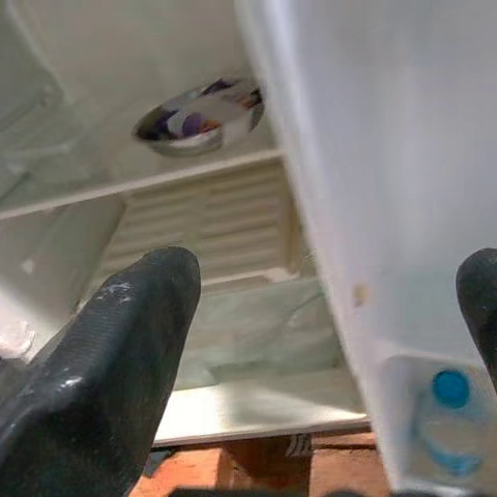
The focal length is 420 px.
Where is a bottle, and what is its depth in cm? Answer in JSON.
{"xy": [452, 418], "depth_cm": 35.9}
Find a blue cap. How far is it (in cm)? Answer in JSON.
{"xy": [450, 388], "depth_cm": 34.1}
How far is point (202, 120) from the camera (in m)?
0.433
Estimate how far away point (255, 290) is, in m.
0.519
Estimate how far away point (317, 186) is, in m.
0.173
